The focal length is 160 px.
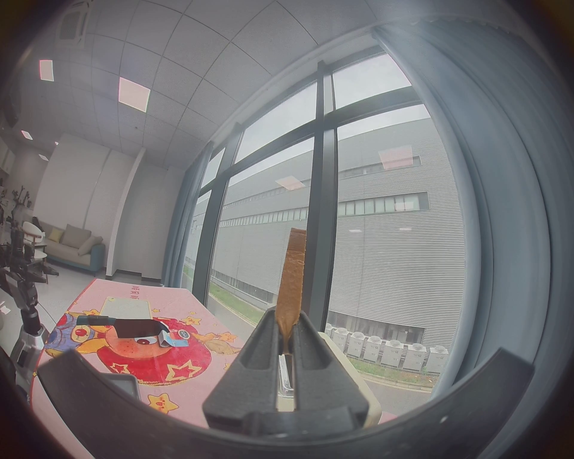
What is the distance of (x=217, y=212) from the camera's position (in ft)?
5.78

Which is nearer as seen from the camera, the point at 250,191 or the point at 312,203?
the point at 312,203

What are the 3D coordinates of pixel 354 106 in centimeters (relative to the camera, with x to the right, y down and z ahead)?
(42.2, -77.4, 76.8)

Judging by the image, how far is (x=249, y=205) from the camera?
1.36m

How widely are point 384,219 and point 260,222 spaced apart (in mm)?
866

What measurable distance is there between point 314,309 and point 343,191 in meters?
0.57

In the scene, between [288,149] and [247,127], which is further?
[247,127]

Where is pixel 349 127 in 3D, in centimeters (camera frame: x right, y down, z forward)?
(37.6, -62.0, 79.8)

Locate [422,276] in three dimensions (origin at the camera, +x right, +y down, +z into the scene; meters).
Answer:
(0.498, 0.175, 0.445)

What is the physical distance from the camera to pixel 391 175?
59.7cm

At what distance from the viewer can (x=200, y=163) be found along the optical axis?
2.32 metres

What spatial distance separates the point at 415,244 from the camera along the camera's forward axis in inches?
19.22

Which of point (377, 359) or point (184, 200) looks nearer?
point (377, 359)

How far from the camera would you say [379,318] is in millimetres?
509

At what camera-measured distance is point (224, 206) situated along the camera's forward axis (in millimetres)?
1757

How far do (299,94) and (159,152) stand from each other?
10.603 feet

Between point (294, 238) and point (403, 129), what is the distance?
896 millimetres

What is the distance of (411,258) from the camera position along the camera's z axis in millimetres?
486

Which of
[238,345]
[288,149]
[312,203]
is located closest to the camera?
[238,345]

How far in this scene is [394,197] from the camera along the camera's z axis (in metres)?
0.57

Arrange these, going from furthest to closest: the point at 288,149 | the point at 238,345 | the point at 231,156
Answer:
the point at 231,156 > the point at 288,149 > the point at 238,345

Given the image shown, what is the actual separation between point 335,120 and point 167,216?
12.462 ft

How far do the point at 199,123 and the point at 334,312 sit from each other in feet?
9.82
